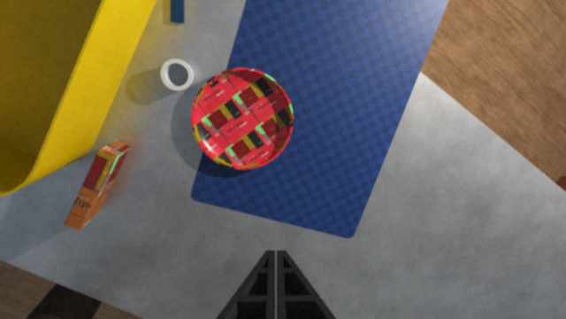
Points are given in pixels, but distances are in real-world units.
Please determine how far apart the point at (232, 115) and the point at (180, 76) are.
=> roughly 0.080 m
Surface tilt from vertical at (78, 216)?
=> roughly 90°
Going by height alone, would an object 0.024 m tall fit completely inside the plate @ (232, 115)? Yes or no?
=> no
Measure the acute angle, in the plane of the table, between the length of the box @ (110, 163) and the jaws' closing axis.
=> roughly 61°
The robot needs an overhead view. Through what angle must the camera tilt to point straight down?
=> roughly 17°
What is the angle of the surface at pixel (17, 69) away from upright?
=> roughly 90°
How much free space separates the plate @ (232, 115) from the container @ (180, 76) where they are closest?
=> roughly 0.012 m
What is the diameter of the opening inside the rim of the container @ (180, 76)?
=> roughly 0.027 m
